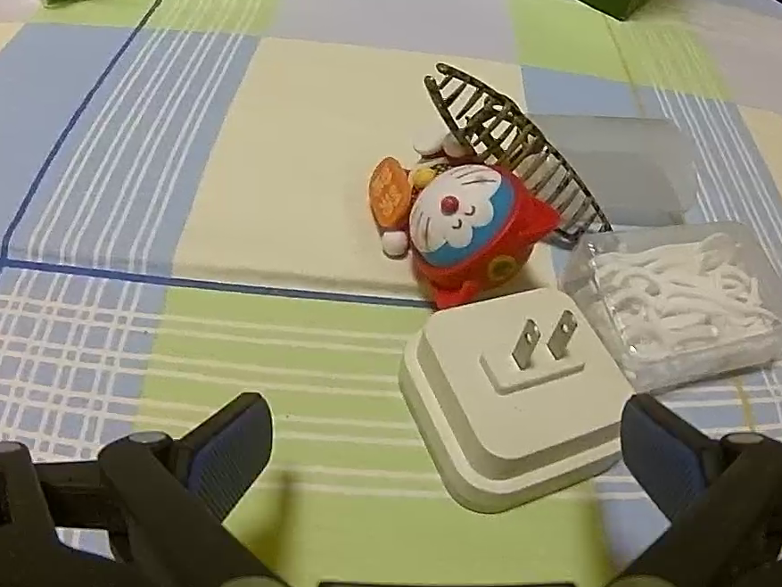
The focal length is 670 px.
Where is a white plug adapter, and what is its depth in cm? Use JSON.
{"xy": [512, 389], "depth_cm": 18.6}
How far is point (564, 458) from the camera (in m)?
0.19
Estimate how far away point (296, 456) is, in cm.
18.7
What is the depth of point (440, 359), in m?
0.19
